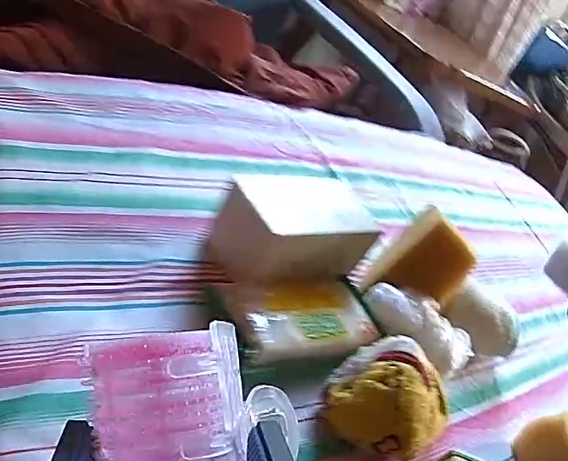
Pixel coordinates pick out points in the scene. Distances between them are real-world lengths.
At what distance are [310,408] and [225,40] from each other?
45.5cm

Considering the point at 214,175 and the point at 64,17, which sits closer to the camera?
the point at 214,175

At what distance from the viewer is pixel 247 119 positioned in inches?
18.71

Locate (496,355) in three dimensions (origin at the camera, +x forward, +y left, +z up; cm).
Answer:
(36.9, -16.5, -8.8)

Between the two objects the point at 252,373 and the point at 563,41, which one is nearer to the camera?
the point at 252,373

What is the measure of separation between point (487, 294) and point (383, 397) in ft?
0.546

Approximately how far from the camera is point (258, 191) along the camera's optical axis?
0.301 m

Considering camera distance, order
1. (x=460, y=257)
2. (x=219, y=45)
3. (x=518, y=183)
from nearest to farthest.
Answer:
(x=460, y=257), (x=219, y=45), (x=518, y=183)

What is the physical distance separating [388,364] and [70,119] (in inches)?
10.85

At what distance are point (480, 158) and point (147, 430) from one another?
72.2 cm

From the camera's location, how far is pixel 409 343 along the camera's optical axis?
0.267 metres

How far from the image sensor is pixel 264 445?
101 mm

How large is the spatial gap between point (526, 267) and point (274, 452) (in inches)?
20.85

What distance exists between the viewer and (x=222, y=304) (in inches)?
11.17

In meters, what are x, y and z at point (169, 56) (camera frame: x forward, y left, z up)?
(0.510, 0.110, 0.182)

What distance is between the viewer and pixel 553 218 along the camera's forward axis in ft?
2.407

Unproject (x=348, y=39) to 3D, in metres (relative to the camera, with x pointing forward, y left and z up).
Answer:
(0.920, -0.129, 0.351)

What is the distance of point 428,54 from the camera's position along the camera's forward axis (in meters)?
1.018

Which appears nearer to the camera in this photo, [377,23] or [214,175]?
[214,175]

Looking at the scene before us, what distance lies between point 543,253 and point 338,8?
86.3 cm

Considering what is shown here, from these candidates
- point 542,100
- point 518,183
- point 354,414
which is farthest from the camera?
point 542,100

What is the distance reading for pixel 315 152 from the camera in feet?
1.599

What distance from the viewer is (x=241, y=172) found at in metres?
0.404
